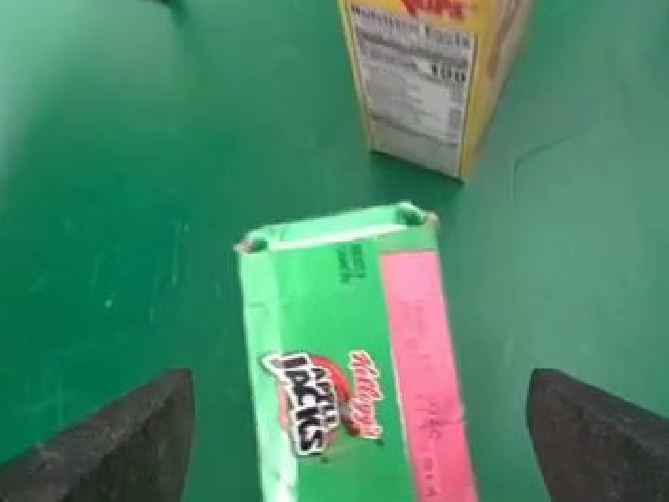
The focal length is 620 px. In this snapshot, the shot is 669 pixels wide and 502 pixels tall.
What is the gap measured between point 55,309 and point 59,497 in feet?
0.74

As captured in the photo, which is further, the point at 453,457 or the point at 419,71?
the point at 419,71

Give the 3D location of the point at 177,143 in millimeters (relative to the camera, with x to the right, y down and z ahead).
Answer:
(-71, -48, 276)

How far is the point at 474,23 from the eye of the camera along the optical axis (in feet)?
0.51

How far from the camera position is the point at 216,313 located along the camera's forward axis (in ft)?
0.83

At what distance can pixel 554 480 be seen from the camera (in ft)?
0.32

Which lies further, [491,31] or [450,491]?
[491,31]

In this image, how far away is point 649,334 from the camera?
231 millimetres

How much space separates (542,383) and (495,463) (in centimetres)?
13.8

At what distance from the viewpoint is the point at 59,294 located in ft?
0.87

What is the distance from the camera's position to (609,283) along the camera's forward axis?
238mm

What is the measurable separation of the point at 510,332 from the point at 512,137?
8.0cm

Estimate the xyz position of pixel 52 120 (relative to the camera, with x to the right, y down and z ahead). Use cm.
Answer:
(-13.4, -6.2, 28.8)

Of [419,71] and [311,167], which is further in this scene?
[311,167]

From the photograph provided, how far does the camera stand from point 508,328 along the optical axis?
23.7cm

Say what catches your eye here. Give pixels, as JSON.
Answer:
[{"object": "green cereal box", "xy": [359, 400]}]

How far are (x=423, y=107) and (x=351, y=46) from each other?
0.110 ft

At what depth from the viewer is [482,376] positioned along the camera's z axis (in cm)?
23.4
